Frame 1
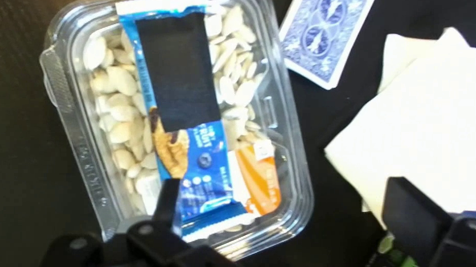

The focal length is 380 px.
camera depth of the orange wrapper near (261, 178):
25.6 cm
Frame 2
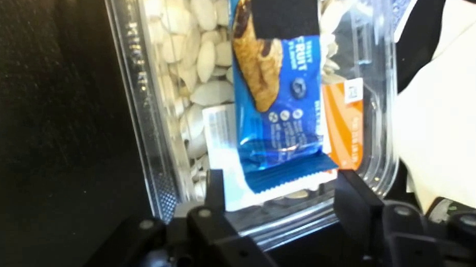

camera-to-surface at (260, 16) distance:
15.6 cm
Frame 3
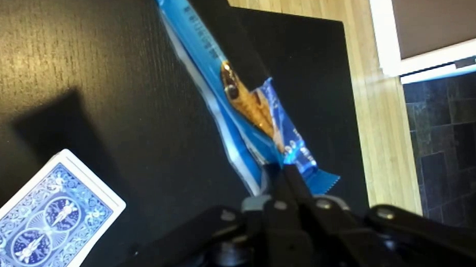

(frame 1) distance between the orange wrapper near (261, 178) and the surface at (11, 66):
18.9 cm
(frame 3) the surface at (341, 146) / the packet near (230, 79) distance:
34.8 cm
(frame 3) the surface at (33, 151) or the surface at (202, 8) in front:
the surface at (202, 8)
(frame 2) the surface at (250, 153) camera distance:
16.6 cm
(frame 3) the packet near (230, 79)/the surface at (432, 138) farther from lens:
the surface at (432, 138)
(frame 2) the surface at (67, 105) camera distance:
19.8 cm
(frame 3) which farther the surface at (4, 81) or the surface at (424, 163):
the surface at (424, 163)
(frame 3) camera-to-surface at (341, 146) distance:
47.9 cm
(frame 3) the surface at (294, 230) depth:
10.6 cm
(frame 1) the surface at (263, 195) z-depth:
25.9 cm
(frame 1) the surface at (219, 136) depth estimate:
23.0 cm
